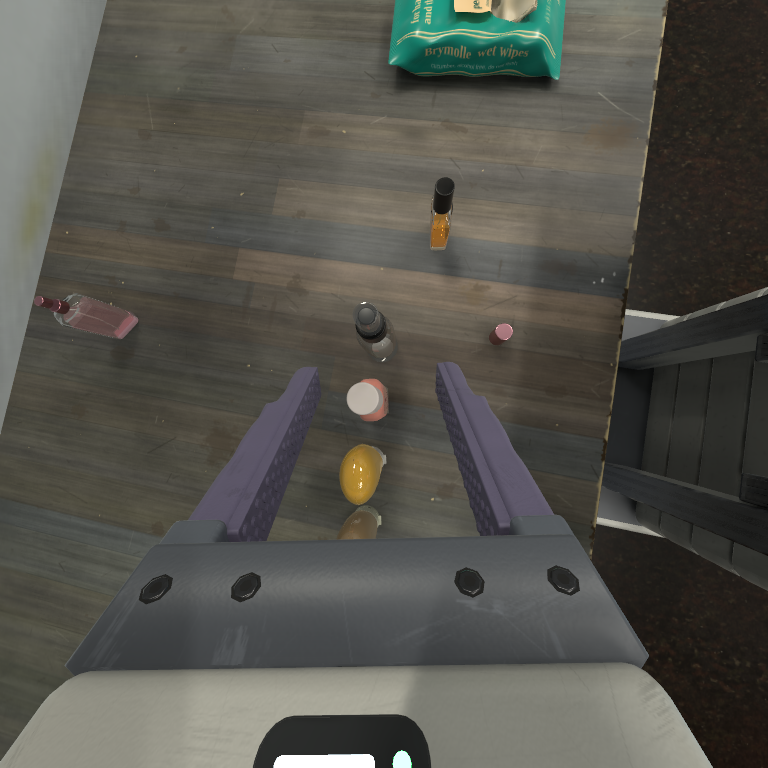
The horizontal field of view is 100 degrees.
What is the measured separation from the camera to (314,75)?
1.296 ft

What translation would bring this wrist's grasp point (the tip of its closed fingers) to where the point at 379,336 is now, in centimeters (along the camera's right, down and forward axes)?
(0.0, -3.6, 9.2)

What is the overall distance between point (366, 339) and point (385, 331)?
17 mm

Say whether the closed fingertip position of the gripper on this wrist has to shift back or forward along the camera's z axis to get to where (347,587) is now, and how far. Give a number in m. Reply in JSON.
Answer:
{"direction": "back", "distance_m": 0.116}

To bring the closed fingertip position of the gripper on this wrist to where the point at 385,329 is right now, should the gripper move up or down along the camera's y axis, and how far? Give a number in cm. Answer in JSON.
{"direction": "up", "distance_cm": 4.2}

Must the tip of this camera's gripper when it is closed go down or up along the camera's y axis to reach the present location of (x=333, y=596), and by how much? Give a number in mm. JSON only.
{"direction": "down", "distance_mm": 37}

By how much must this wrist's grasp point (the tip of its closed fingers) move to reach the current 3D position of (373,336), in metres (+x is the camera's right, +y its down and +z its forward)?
(-0.005, -0.036, 0.091)

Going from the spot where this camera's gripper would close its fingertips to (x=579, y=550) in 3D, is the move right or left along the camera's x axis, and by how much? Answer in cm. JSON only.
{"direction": "right", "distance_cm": 3.8}

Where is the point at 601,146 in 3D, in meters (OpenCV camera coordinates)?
(0.243, -0.265, 0.355)

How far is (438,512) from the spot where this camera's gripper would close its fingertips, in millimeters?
233

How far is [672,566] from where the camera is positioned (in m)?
0.97

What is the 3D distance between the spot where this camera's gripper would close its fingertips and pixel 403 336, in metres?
0.20

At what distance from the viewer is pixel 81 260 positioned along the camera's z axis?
0.41 meters

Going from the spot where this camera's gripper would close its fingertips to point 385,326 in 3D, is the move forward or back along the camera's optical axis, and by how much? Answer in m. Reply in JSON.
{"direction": "forward", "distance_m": 0.091}

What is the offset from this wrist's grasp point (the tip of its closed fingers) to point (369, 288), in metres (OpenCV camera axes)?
(-0.013, -0.108, 0.200)

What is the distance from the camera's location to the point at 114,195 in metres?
0.41

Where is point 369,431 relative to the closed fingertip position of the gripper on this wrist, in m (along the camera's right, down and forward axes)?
(-0.013, 0.056, 0.188)

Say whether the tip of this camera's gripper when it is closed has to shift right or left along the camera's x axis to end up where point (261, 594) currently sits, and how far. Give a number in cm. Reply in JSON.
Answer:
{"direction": "left", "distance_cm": 1.7}
